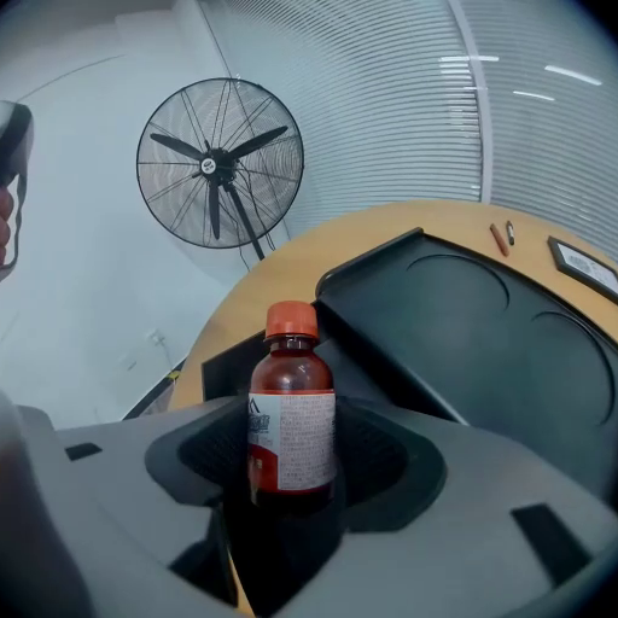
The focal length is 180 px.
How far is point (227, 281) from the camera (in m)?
1.288
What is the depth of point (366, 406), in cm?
7.5
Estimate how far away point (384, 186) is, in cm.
63.7
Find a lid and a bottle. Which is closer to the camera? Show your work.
Lid: pixel (289, 316), depth: about 10.0 cm
Bottle: pixel (292, 462), depth: about 6.9 cm
Depths: 6.9 < 10.0
Closer: bottle
